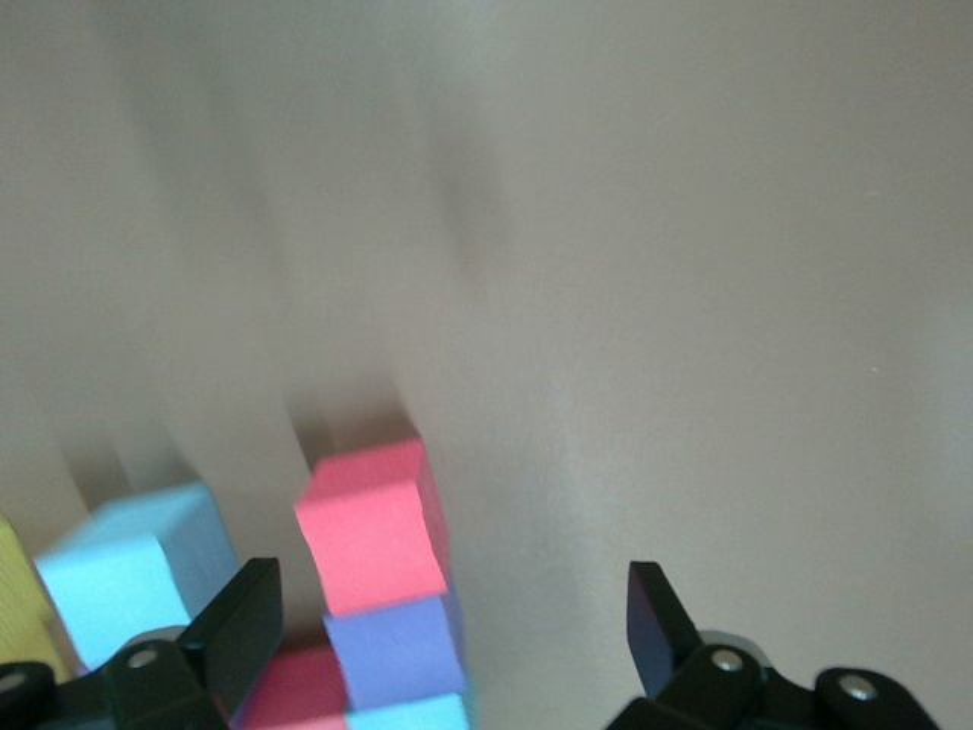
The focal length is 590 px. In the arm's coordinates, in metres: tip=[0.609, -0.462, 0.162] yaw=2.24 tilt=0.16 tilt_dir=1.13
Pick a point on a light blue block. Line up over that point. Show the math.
Light blue block: pixel (149, 558)
Going straight down, the gripper lands at: (450, 413)
Gap right in the picture: about -0.144 m
Gap up in the picture: about -0.048 m
Picture right, in the arm's axes = (cos(yaw), sin(yaw)) = (cos(2.24), sin(2.24)) = (-0.620, 0.784)
Picture up, in the arm's axes = (-sin(yaw), cos(yaw)) = (-0.784, -0.620)
Move = gap right * picture right + gap up * picture up = -0.144 * (-0.620, 0.784) + (-0.048) * (-0.784, -0.620) = (0.127, -0.083) m
Goal = tip + move = (0.609, -0.462) + (0.127, -0.083) = (0.736, -0.545) m
Length of the move = sqrt(0.127^2 + (-0.083)^2) = 0.152 m
Lined up before the move (within 0.02 m)? 0.152 >= 0.02, so no
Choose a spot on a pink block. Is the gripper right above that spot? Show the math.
Pink block: pixel (370, 510)
Going straight down, the gripper lands at: (450, 413)
Gap right in the picture: about -0.039 m
Gap up in the picture: about -0.027 m
Picture right, in the arm's axes = (cos(yaw), sin(yaw)) = (cos(2.24), sin(2.24)) = (-0.620, 0.784)
Picture up, in the arm's axes = (-sin(yaw), cos(yaw)) = (-0.784, -0.620)
Move = gap right * picture right + gap up * picture up = -0.039 * (-0.620, 0.784) + (-0.027) * (-0.784, -0.620) = (0.045, -0.014) m
Goal = tip + move = (0.609, -0.462) + (0.045, -0.014) = (0.654, -0.476) m
Length of the move = sqrt(0.045^2 + (-0.014)^2) = 0.047 m
Lined up (within 0.02 m)? 0.047 >= 0.02, so no
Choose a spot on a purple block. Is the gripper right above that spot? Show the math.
Purple block: pixel (400, 653)
Going straight down, the gripper lands at: (450, 413)
Gap right in the picture: about -0.029 m
Gap up in the picture: about -0.104 m
Picture right, in the arm's axes = (cos(yaw), sin(yaw)) = (cos(2.24), sin(2.24)) = (-0.620, 0.784)
Picture up, in the arm's axes = (-sin(yaw), cos(yaw)) = (-0.784, -0.620)
Move = gap right * picture right + gap up * picture up = -0.029 * (-0.620, 0.784) + (-0.104) * (-0.784, -0.620) = (0.100, 0.042) m
Goal = tip + move = (0.609, -0.462) + (0.100, 0.042) = (0.709, -0.420) m
Length of the move = sqrt(0.100^2 + 0.042^2) = 0.108 m
Lined up (within 0.02 m)? 0.108 >= 0.02, so no
